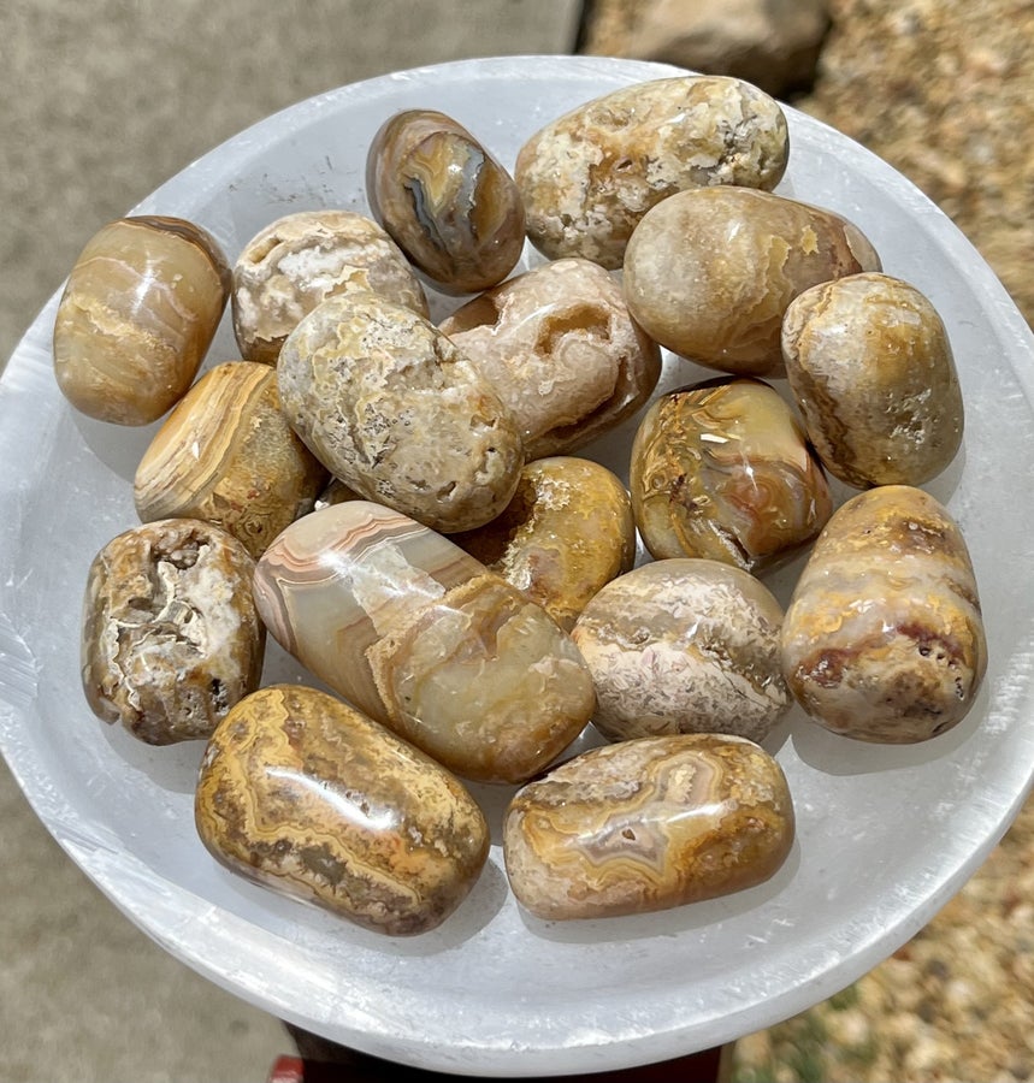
Need to know how long the polished agate stone @ (424, 640) is before moving on. Measure in centimeters.
4.2 cm
What gripper opening do I need for the polished agate stone @ (424, 640)? Measure in centimeters.
2.2 cm
